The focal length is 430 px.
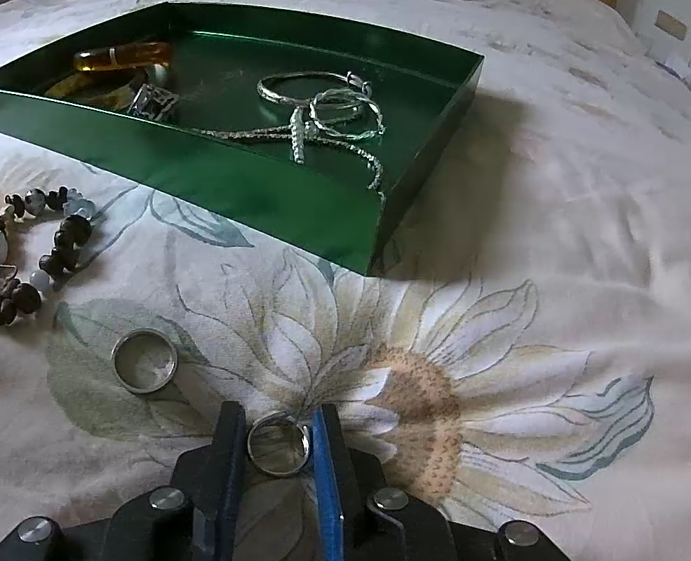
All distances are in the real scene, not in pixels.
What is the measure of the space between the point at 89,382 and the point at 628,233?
0.793ft

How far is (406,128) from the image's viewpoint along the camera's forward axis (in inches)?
9.11

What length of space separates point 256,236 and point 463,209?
88mm

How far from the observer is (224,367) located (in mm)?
115

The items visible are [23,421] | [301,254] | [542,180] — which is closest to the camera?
[23,421]

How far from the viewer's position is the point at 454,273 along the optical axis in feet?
0.495

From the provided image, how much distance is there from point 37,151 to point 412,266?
20.3 centimetres

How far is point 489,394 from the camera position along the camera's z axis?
0.116 meters

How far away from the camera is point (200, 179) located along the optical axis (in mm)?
156

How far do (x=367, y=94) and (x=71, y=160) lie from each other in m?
0.175

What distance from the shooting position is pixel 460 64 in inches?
11.03

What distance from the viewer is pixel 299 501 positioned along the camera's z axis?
0.093 meters

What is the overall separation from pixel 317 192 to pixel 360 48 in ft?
0.747

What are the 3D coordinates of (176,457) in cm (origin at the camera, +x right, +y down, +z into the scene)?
(-4.1, 4.4, 9.5)

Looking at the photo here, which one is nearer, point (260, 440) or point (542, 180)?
point (260, 440)

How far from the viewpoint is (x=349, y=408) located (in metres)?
0.111

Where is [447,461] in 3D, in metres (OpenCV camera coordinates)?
(0.027, 0.045, 0.102)

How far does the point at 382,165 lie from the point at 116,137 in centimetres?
12.1

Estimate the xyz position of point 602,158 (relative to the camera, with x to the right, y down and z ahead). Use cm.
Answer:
(17.4, -8.1, 24.4)

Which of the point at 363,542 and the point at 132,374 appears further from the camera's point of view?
the point at 132,374

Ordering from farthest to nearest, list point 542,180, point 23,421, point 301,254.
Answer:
1. point 542,180
2. point 301,254
3. point 23,421

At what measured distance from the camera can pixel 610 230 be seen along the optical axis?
18.7cm

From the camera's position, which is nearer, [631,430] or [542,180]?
[631,430]
